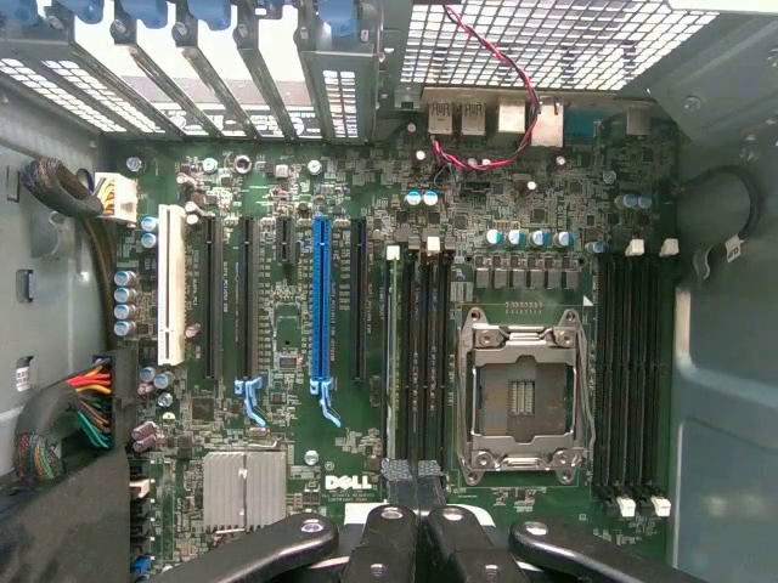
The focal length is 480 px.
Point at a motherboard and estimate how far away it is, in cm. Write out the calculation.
Position in the image: (347, 312)
Endpoints: (139, 351), (671, 337)
Size in pixels = sqrt((671 - 139)**2 + (351 - 337)**2) = 532 px
Real size ~ 30.9 cm
Depth = focal length * real size / size in pixels = 480 * 30.9 / 532 = 27.9 cm
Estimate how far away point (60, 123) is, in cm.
22.9
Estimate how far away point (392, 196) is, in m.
0.275
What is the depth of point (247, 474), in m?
0.266
